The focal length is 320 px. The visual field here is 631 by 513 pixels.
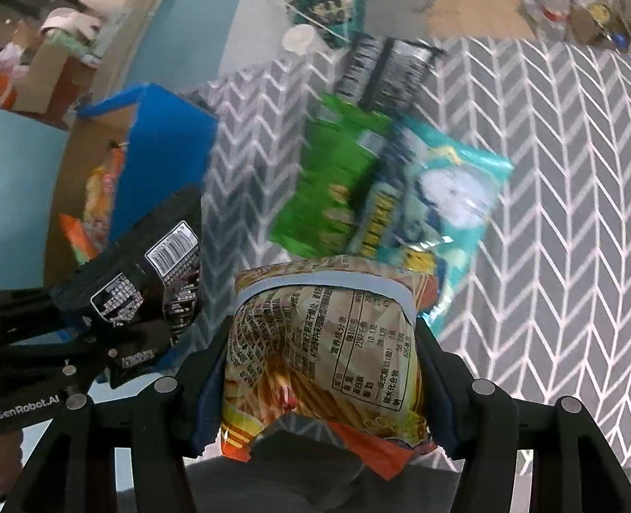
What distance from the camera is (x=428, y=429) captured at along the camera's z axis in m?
0.08

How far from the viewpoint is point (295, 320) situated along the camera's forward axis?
88 millimetres

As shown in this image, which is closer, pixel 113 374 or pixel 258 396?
pixel 258 396

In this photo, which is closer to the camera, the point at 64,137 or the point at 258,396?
the point at 258,396

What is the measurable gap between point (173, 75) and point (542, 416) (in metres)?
0.84

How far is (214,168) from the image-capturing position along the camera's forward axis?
0.35 metres

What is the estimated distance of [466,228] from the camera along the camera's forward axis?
21.1 cm

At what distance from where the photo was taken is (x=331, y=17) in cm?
101.5

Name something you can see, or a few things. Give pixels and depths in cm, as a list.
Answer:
- black-and-white striped pack (384, 74): 23.7 cm
- yellow-orange snack bag (327, 350): 8.4 cm
- green bag (332, 188): 22.1 cm
- grey chevron bedspread (597, 220): 18.1 cm
- teal bag (441, 199): 21.3 cm

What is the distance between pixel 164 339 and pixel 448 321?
201mm

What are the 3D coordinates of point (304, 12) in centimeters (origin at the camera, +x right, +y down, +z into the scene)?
(-5.2, -99.9, 104.0)

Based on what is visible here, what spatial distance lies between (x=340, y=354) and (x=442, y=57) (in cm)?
28.7

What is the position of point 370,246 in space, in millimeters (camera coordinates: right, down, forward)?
(40, -7, 230)

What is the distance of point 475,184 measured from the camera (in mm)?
212

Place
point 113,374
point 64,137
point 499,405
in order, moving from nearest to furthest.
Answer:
point 499,405
point 113,374
point 64,137

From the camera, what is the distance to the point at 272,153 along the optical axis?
0.32 m

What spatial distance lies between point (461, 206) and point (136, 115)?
296 millimetres

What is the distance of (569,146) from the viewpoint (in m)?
0.19
